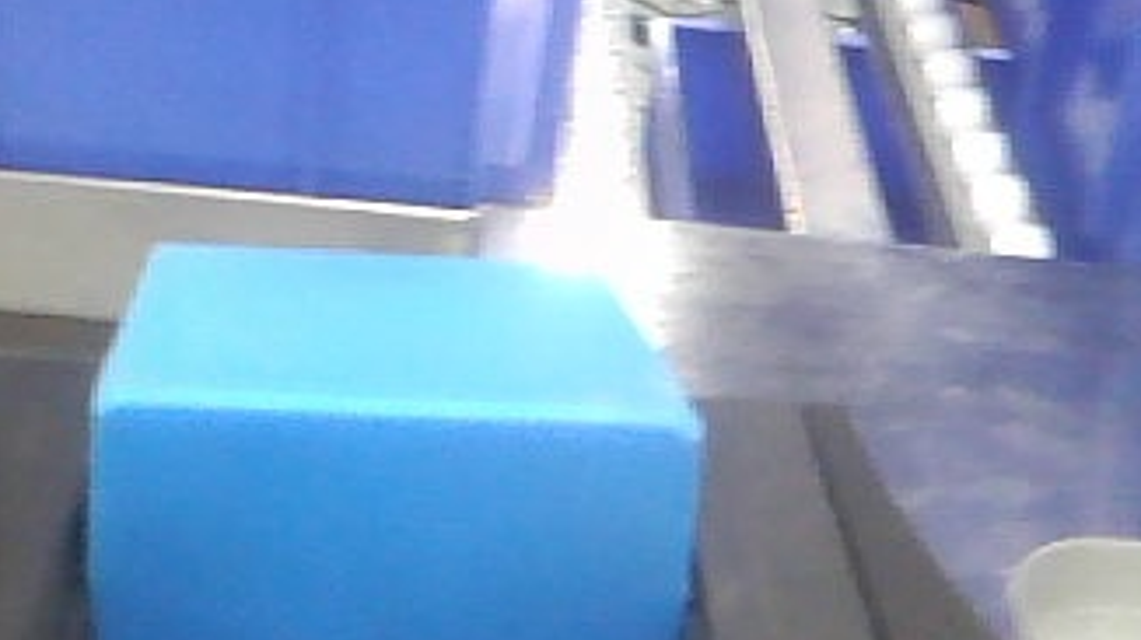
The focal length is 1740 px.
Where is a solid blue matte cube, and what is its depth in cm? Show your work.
Location: (397, 484)
Opposite edges: (94, 593), (681, 619)
Apparent span = √((681 - 94)² + (619 - 593)²) = 588 px
Physical span ≈ 3.4 cm
Depth = focal length × physical span / apparent span = 1740 × 3.4 / 588 = 10.1 cm
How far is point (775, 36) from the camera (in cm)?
79.5
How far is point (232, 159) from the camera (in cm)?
67.5
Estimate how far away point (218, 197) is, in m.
0.674
